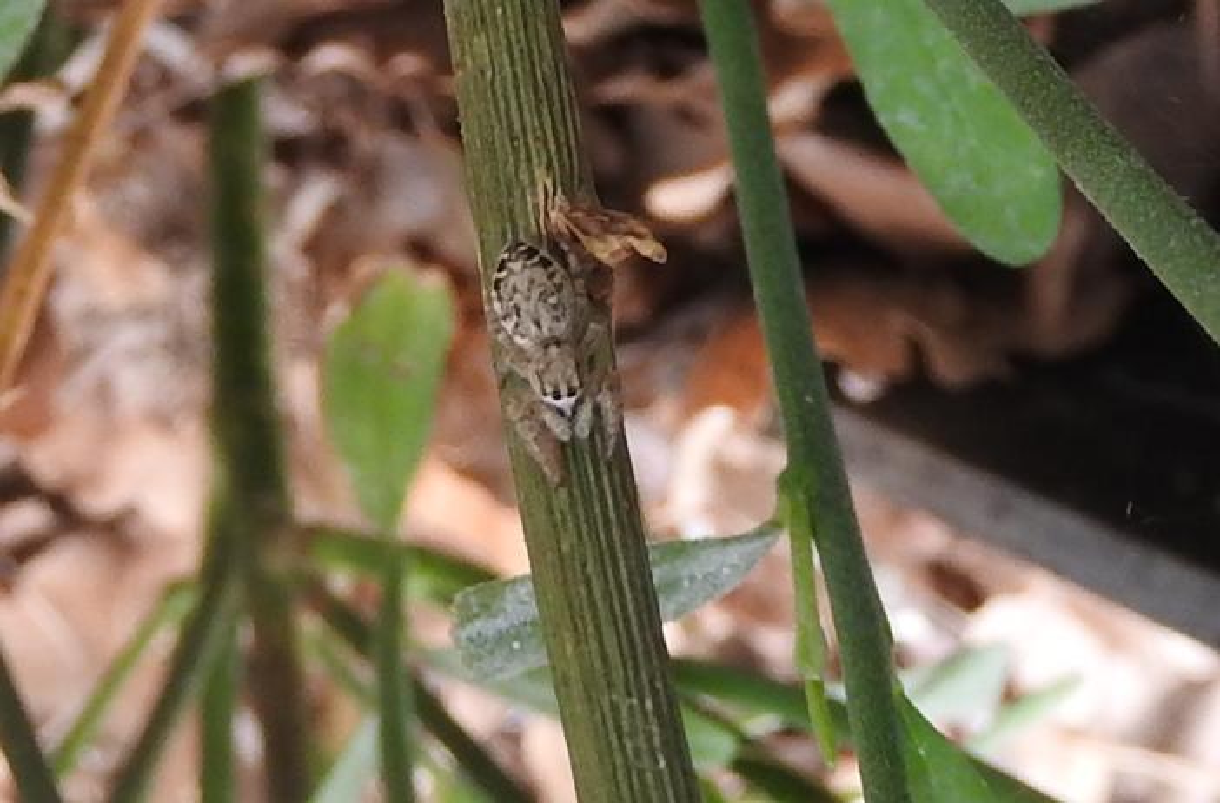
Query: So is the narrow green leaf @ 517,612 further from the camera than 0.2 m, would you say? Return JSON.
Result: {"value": false}
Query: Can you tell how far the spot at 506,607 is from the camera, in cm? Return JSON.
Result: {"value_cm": 11.0}
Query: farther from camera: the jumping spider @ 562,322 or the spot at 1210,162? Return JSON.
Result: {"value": "spot at 1210,162"}
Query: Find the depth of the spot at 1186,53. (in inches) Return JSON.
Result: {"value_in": 6.0}
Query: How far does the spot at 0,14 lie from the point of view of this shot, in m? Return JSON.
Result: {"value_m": 0.108}
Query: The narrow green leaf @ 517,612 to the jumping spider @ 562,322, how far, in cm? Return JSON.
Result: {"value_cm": 1.8}
